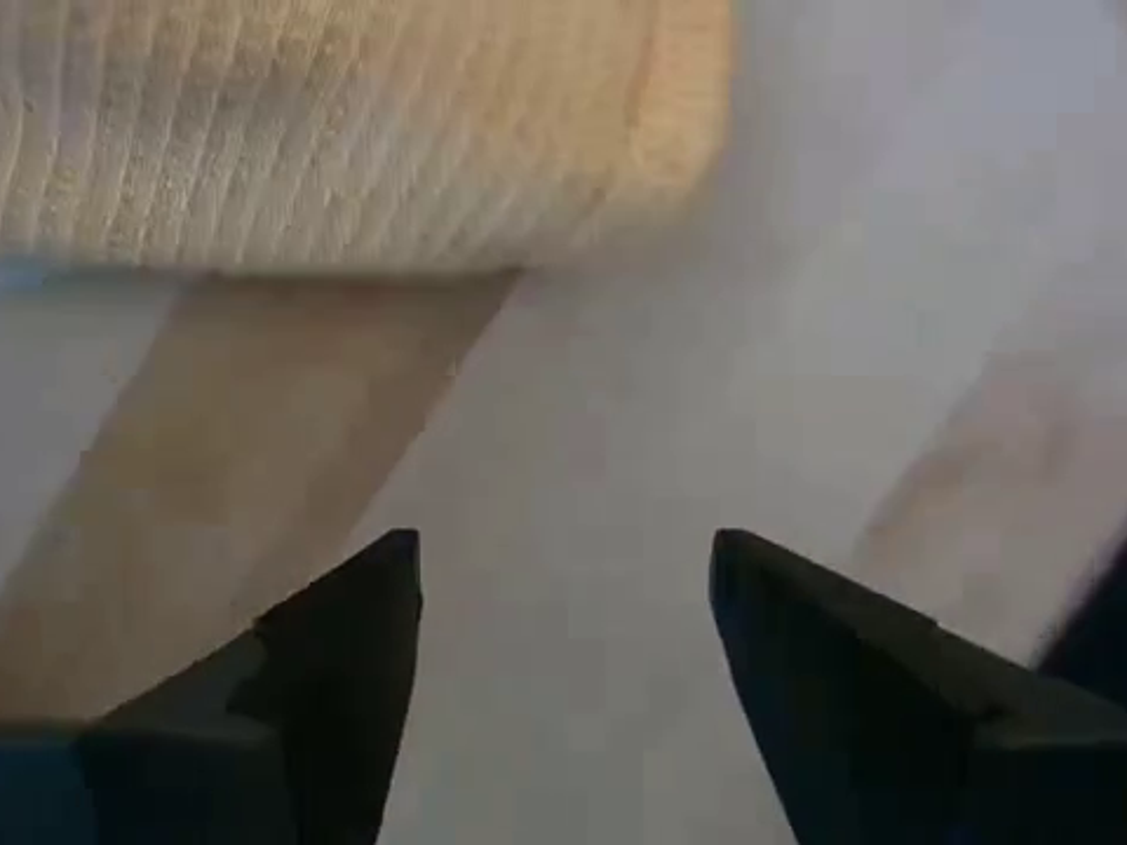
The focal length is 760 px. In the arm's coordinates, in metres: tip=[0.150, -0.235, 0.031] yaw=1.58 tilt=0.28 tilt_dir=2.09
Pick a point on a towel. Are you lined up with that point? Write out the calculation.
Towel: at (250, 137)
Going straight down, the gripper lands at: (508, 493)
Offset right in the image ≈ -0.041 m
Offset up in the image ≈ 0.060 m
Image right, in the arm's axes = (cos(yaw), sin(yaw)) = (cos(1.58), sin(1.58)) = (-0.009, 1.000)
Image up, in the arm's axes = (-sin(yaw), cos(yaw)) = (-1.000, -0.009)
Move = offset right × image right + offset up × image up = -0.041 × (-0.009, 1.000) + 0.060 × (-1.000, -0.009) = (-0.060, -0.042) m
Goal = tip + move = (0.150, -0.235) + (-0.060, -0.042) = (0.090, -0.277) m
Length of the move = √((-0.060)² + (-0.042)²) = 0.073 m
Lined up (within 0.02 m)? 0.073 ≥ 0.02, so no
